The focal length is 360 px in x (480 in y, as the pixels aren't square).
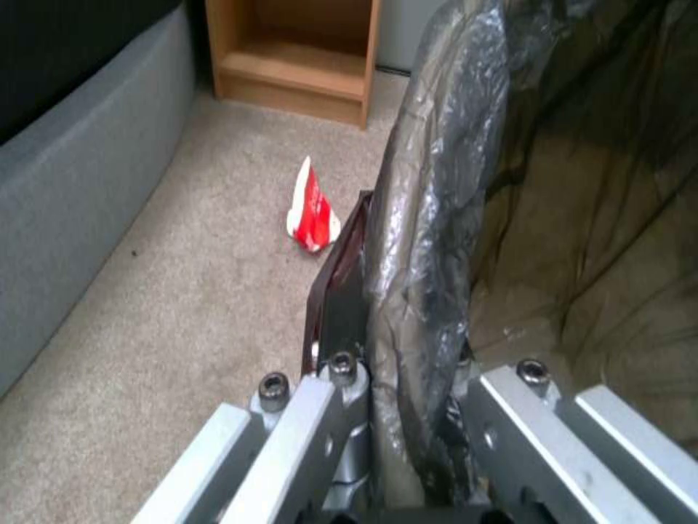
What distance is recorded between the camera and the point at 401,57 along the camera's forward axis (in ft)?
3.713

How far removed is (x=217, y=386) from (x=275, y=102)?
2.056 ft

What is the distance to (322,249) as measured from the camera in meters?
0.671

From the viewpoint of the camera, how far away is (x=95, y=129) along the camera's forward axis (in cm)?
51.1

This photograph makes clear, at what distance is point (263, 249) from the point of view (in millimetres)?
662

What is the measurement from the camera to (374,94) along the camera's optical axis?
104.4 cm

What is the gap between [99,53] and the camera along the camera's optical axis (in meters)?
0.545

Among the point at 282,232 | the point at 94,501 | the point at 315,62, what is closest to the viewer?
the point at 94,501

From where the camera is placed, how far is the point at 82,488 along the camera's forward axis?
0.397 m

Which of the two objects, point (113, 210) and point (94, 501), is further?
point (113, 210)

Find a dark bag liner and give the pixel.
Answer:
(429, 219)

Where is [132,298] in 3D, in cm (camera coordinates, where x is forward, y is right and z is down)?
(54.8, -33.3, 3.8)

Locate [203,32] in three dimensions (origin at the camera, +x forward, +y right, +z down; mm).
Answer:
(949, -387, -465)

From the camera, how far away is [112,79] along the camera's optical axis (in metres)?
0.554

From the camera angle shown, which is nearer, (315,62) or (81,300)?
(81,300)

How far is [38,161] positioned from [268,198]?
0.378m

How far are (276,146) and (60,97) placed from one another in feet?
1.395

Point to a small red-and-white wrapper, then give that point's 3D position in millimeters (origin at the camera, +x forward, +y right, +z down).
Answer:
(311, 211), at (666, -70, -75)

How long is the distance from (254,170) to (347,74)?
0.346 meters
